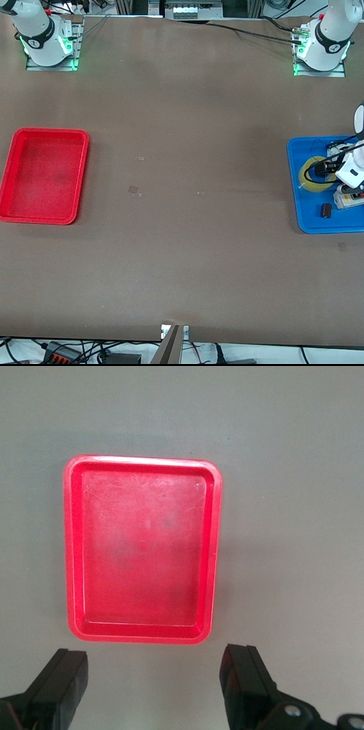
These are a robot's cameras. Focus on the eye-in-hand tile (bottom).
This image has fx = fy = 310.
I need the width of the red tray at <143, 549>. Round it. Just about 27 centimetres.
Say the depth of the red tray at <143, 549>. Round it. Its depth is about 56 centimetres.
